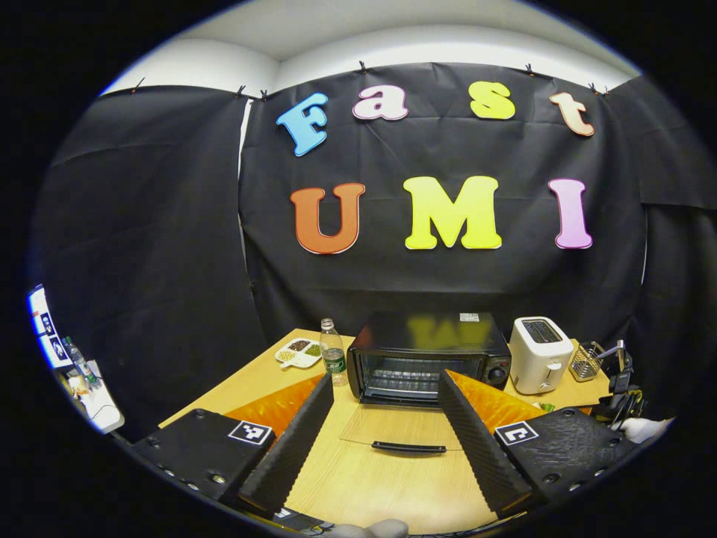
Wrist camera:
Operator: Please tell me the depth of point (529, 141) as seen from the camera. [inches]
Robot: 23.0 inches
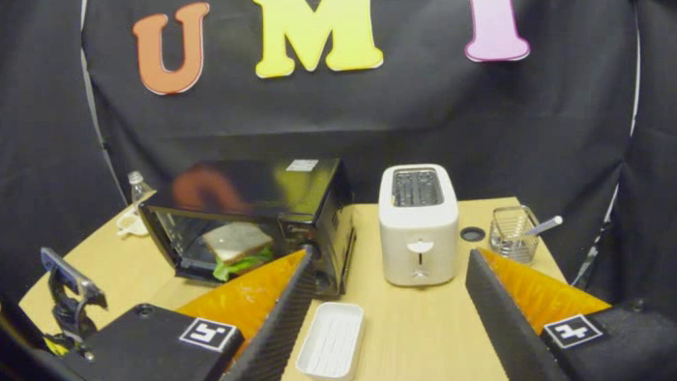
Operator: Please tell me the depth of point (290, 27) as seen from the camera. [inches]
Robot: 27.8 inches
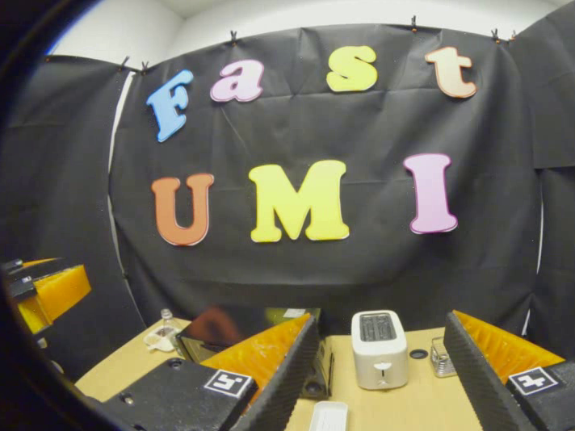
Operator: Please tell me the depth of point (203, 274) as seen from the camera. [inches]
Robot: 39.5 inches
